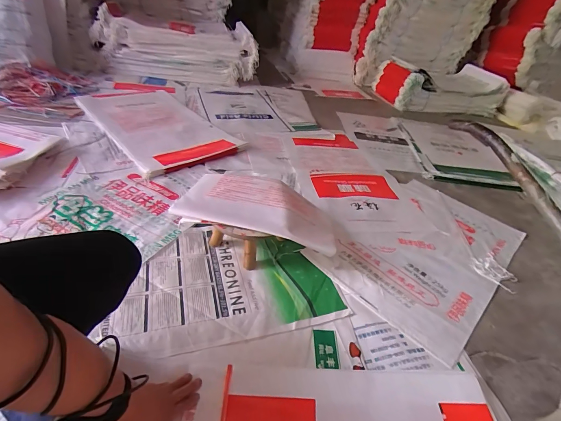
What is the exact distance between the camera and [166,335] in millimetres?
727

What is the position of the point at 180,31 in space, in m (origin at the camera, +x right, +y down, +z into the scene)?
(-0.674, -1.207, 2.030)

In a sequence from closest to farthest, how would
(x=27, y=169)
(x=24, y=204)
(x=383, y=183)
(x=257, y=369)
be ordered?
(x=257, y=369) < (x=24, y=204) < (x=27, y=169) < (x=383, y=183)

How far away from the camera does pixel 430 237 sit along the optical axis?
1140 mm

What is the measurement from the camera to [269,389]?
0.665 metres

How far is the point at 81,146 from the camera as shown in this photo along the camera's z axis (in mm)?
1269

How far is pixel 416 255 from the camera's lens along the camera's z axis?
1.053m

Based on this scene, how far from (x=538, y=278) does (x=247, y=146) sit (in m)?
1.285

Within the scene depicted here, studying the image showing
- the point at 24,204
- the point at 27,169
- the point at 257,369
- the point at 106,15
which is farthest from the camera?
the point at 106,15

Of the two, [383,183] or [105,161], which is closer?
[105,161]

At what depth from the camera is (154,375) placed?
65.1 cm

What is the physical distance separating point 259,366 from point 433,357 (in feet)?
1.432

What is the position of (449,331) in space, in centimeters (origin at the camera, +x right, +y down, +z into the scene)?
(46.3, 33.2, 82.2)

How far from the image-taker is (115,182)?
113.9cm

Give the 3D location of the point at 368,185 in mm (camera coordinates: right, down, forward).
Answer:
(409, -119, 1403)

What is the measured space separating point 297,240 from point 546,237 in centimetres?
116.3

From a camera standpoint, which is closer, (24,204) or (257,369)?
(257,369)

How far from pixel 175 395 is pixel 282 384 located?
0.757 ft

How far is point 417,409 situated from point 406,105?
7.713 feet

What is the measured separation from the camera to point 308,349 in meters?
0.754

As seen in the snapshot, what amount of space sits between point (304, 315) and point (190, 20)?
245.0cm

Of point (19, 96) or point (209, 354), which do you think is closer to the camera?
point (209, 354)

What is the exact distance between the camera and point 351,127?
6.372 feet
